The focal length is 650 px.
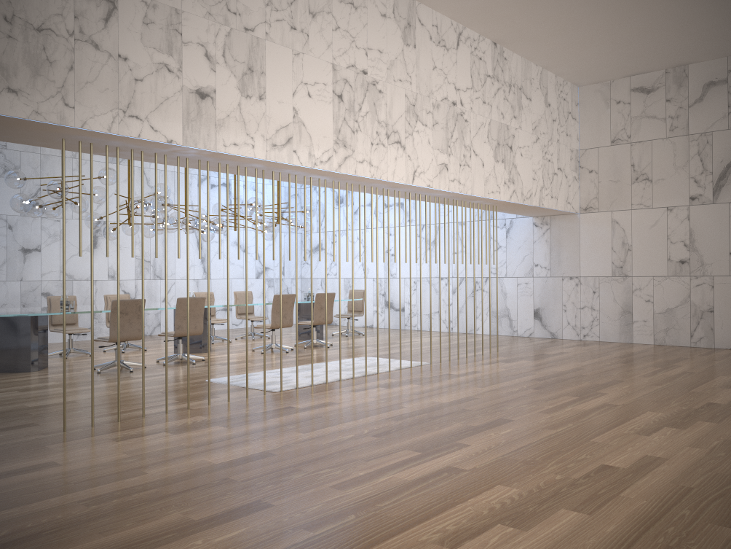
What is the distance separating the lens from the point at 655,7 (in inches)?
354

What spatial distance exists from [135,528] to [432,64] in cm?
740

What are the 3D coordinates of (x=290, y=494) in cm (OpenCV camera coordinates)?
(-44, 129, 380)

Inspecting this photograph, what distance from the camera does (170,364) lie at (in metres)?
9.62

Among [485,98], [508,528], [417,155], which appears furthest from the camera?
[485,98]

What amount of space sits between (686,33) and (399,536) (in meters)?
9.71

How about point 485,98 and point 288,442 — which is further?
point 485,98

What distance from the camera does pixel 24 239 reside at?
12.5 metres

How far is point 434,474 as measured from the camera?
4170 mm

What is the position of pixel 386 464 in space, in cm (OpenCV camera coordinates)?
(14, 129, 440)

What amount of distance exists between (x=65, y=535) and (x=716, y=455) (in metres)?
4.19

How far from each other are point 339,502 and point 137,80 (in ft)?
13.2

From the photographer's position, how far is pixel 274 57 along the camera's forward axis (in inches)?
268

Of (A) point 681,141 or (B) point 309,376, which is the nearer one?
(B) point 309,376

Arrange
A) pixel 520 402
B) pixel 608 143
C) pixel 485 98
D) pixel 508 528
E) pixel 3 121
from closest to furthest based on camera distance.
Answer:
pixel 508 528 → pixel 3 121 → pixel 520 402 → pixel 485 98 → pixel 608 143

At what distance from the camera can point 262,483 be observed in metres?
4.00

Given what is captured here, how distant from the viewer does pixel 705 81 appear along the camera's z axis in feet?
36.9

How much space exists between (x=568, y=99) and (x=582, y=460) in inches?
374

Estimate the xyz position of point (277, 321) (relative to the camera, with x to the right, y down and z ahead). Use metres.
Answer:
(-1.49, 0.80, 10.95)

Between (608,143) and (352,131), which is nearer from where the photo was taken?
(352,131)

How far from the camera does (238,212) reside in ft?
22.2

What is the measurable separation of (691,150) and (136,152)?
31.3 ft

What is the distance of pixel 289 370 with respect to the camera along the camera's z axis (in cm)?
873
